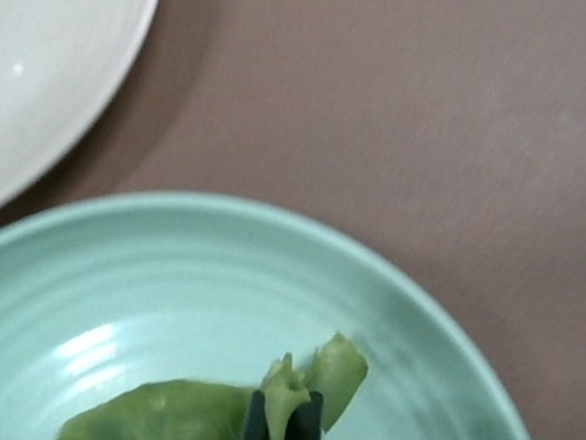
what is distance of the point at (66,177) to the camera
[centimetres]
19.5 cm
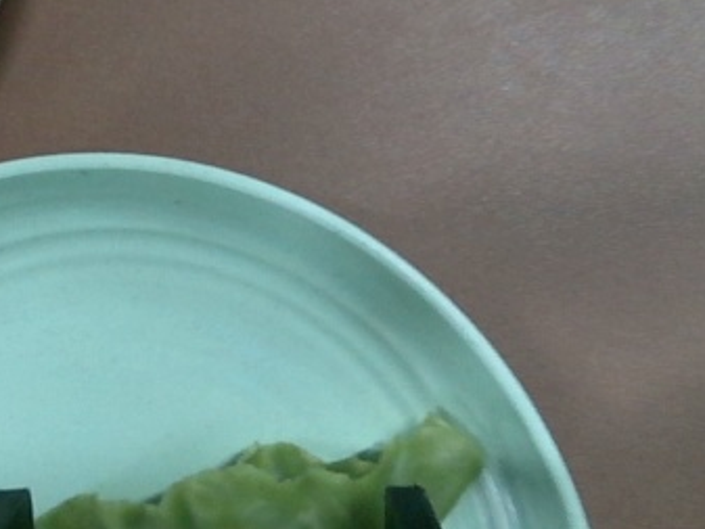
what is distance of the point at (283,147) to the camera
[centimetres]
18.2 cm
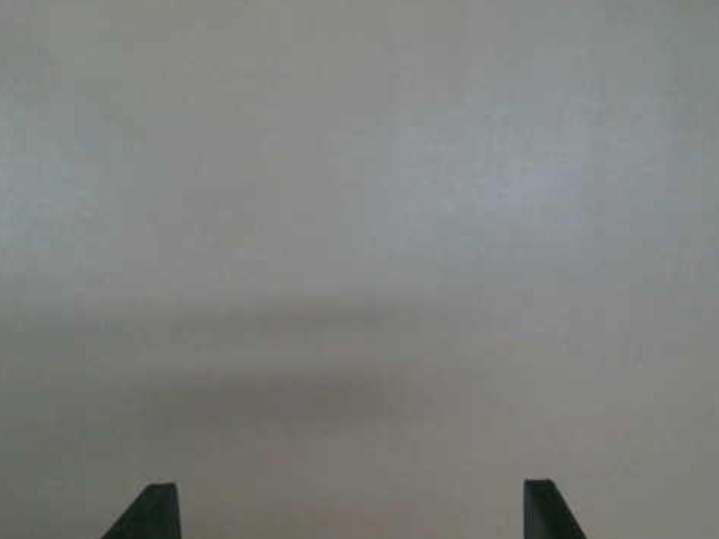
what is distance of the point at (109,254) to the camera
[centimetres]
64.1 cm
